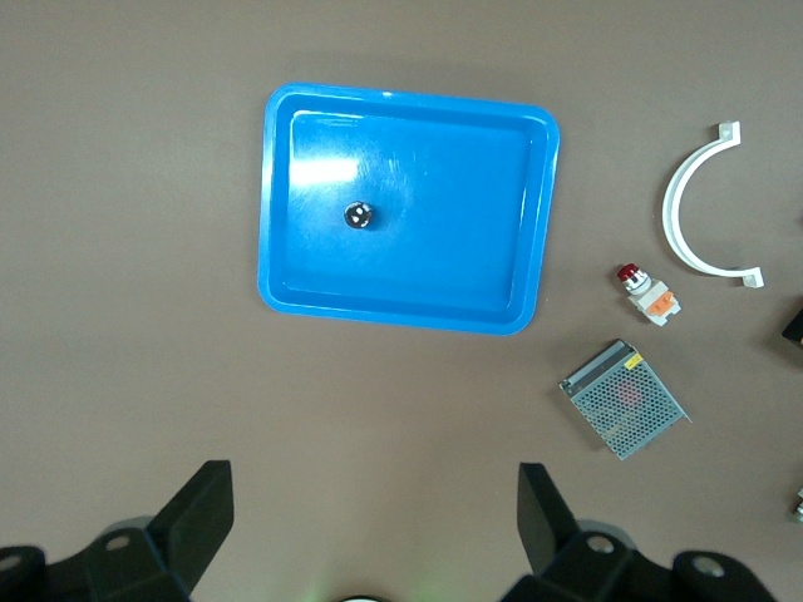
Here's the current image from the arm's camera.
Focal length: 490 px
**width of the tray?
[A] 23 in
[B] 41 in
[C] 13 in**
C

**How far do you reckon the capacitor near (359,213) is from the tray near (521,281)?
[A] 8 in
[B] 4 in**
A

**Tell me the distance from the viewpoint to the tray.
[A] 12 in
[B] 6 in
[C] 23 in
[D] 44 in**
C

